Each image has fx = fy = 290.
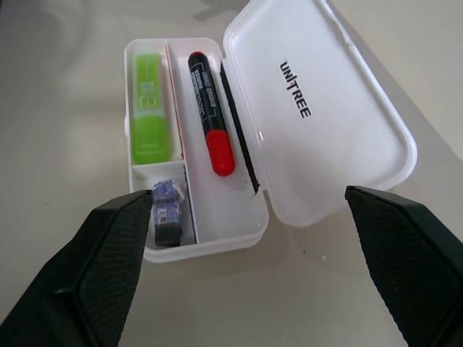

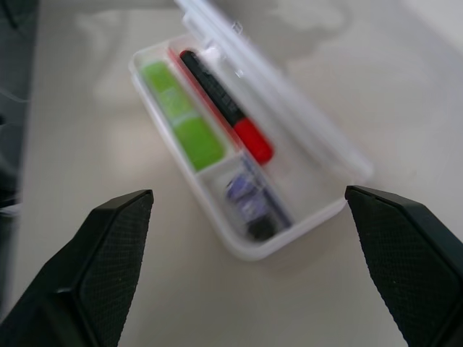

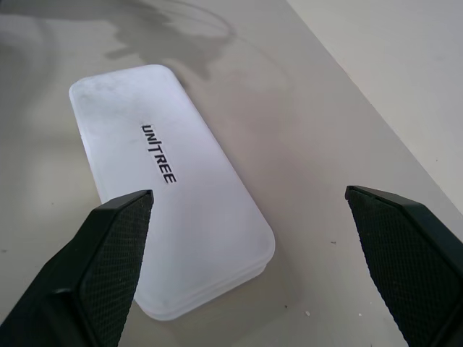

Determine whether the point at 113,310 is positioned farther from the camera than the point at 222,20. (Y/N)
N
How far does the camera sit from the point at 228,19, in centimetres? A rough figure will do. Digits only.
32
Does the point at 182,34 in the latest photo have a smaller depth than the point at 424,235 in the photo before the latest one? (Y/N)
N
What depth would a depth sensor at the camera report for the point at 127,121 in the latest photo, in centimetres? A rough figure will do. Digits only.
18
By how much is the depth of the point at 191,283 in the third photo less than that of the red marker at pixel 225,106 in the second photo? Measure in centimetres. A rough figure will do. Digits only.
7
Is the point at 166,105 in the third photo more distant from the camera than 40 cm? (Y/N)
N
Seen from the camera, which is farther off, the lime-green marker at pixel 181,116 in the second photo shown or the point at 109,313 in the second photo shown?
lime-green marker at pixel 181,116 in the second photo shown
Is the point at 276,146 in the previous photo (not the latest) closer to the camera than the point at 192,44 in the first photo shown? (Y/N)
Y
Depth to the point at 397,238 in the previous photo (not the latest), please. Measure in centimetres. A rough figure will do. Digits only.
7
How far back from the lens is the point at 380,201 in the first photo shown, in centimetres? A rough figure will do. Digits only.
8
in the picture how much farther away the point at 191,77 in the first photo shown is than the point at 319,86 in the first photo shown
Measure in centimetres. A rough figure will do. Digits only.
7
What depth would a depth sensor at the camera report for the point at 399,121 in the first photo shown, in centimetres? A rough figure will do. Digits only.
14
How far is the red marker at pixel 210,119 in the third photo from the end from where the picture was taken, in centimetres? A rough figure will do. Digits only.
22
